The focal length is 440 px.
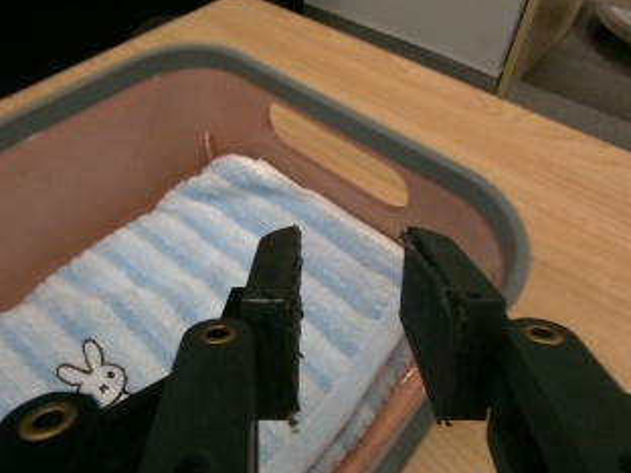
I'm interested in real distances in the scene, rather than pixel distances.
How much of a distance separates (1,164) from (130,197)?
6.6 centimetres

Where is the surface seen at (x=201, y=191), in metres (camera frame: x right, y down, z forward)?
(-0.060, -0.024, 0.230)

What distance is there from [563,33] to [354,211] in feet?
5.552

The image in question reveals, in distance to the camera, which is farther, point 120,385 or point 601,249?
point 601,249

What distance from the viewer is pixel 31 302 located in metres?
0.196

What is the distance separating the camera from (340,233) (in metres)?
0.206

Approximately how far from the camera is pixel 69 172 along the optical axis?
205 mm

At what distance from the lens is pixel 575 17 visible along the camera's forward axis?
1526 mm

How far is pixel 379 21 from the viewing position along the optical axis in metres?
1.361

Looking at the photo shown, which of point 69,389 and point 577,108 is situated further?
point 577,108

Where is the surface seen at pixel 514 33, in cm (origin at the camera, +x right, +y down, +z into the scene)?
(53.2, -54.3, 116.5)

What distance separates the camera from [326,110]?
0.602 feet

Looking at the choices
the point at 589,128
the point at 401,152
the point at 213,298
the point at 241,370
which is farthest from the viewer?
the point at 589,128

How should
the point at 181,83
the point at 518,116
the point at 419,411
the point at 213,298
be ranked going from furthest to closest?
the point at 518,116 > the point at 181,83 > the point at 213,298 > the point at 419,411

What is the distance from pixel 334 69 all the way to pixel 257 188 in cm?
18.1

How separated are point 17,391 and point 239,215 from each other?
0.385ft

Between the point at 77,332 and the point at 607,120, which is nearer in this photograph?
the point at 77,332

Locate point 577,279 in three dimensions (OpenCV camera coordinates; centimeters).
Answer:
(13.9, 2.3, 23.2)

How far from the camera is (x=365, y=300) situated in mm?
190

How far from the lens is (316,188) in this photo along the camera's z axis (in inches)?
8.54

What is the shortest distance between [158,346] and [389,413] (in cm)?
9.9

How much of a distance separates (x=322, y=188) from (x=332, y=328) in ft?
0.223

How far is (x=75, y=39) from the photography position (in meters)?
1.248
